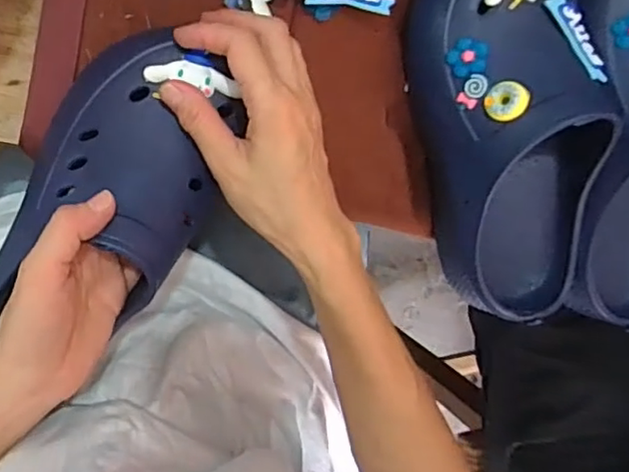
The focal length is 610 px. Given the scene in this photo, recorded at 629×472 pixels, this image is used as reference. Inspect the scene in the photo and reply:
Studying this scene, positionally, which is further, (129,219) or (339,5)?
(339,5)

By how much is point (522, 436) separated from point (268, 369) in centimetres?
24.6

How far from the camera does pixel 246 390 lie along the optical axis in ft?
1.639

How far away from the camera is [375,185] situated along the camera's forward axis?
458mm

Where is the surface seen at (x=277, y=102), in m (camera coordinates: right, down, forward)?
(-0.020, -0.069, 0.314)

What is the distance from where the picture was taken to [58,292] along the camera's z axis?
284mm

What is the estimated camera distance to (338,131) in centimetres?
45.0

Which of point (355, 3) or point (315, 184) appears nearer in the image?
point (315, 184)

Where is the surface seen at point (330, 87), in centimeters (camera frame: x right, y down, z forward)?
(1.0, -10.8, 44.5)

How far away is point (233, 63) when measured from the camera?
319 millimetres

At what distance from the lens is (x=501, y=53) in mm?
412

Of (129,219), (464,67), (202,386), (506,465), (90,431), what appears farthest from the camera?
(506,465)

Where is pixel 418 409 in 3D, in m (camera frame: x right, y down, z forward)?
(0.059, 0.103, 0.390)

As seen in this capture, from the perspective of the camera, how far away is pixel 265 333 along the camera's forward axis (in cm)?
51.8

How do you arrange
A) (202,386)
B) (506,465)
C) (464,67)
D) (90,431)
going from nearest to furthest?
(90,431), (464,67), (202,386), (506,465)

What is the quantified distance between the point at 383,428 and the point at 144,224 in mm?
194

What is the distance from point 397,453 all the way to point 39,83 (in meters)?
0.324

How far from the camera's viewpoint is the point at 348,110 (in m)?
0.448

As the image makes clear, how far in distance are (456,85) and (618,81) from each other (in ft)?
0.393

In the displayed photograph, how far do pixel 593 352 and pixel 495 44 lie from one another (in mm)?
324

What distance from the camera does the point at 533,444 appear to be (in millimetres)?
598

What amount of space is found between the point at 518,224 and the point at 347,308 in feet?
0.603

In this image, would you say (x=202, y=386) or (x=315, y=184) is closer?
(x=315, y=184)
